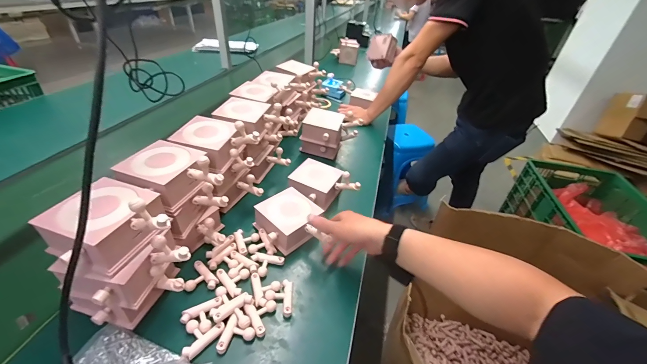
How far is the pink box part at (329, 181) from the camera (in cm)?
65.4
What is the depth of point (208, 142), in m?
0.508
